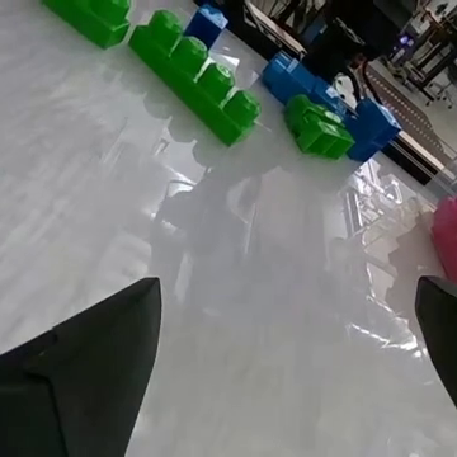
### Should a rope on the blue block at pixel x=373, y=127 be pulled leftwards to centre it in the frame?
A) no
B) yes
B

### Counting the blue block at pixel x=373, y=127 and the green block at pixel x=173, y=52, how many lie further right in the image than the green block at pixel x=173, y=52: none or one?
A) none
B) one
B

